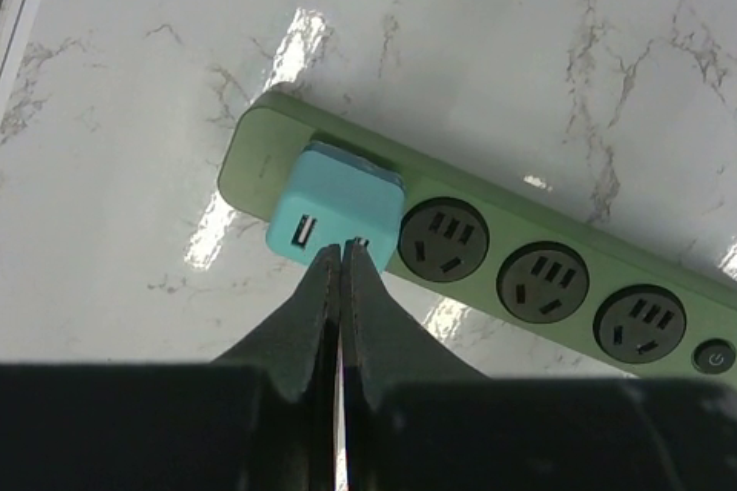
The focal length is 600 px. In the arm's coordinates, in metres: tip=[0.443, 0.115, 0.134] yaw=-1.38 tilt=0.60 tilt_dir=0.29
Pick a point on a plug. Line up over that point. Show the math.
Plug: at (337, 198)
Spot straight below the gripper: (351, 207)
Error right in the picture ~ -0.005 m
Error up in the picture ~ 0.002 m
Picture right, in the arm's axes = (cos(yaw), sin(yaw)) = (cos(-1.38), sin(-1.38)) = (0.190, -0.982)
Picture up, in the arm's axes = (-sin(yaw), cos(yaw)) = (0.982, 0.190)
Move = error right * picture right + error up * picture up = -0.005 * (0.190, -0.982) + 0.002 * (0.982, 0.190) = (0.001, 0.005) m
Goal = tip + move = (0.443, 0.115) + (0.001, 0.005) = (0.444, 0.120) m
Distance to move = sqrt(0.001**2 + 0.005**2) = 0.005 m
Lined up to begin with (within 0.02 m)? 0.005 < 0.02, so yes
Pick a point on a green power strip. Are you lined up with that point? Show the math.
Green power strip: at (624, 304)
Spot straight below the gripper: (351, 207)
Error right in the picture ~ 0.107 m
Error up in the picture ~ -0.054 m
Picture right, in the arm's axes = (cos(yaw), sin(yaw)) = (cos(-1.38), sin(-1.38)) = (0.190, -0.982)
Picture up, in the arm's axes = (-sin(yaw), cos(yaw)) = (0.982, 0.190)
Move = error right * picture right + error up * picture up = 0.107 * (0.190, -0.982) + (-0.054) * (0.982, 0.190) = (-0.033, -0.115) m
Goal = tip + move = (0.443, 0.115) + (-0.033, -0.115) = (0.410, 0.000) m
Distance to move = sqrt((-0.033)**2 + (-0.115)**2) = 0.120 m
Lined up (within 0.02 m)? 0.120 >= 0.02, so no
